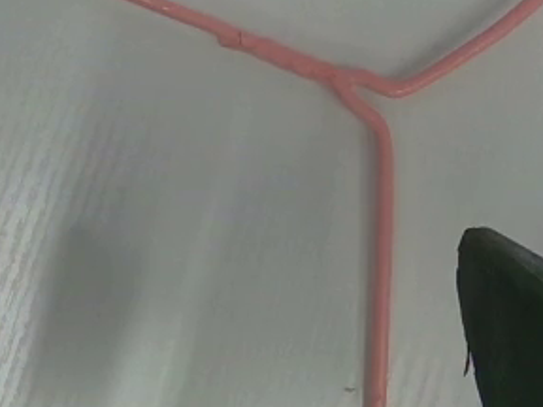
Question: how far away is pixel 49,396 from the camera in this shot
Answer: 0.205 m

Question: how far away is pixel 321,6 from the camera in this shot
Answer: 0.213 m

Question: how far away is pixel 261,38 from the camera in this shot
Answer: 0.210 m

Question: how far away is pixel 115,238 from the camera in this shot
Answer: 0.207 m

